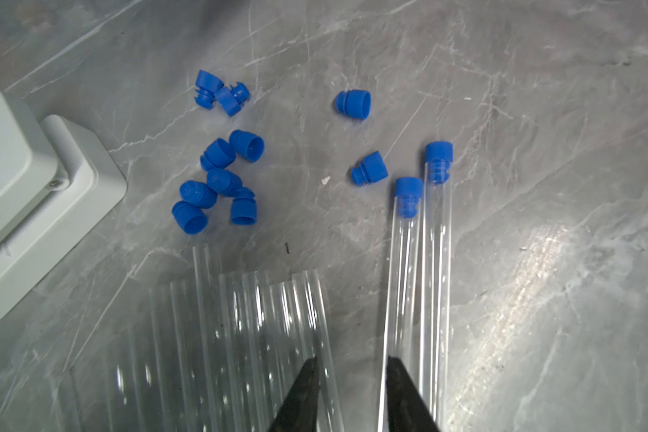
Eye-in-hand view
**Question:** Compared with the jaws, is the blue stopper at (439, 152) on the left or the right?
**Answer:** Right

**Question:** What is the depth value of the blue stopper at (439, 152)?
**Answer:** Roughly 15.0 centimetres

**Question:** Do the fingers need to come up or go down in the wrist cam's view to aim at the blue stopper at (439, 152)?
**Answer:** Up

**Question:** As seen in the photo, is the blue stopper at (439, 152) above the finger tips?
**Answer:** Yes

